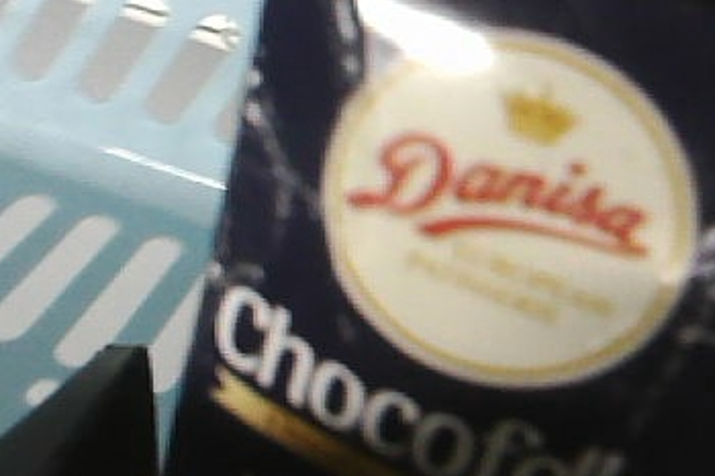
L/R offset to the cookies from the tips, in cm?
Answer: Right 0.7 centimeters
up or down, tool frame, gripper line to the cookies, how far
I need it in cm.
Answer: Up 3.4 centimeters
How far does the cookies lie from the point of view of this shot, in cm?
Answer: Approx. 7.4 centimeters
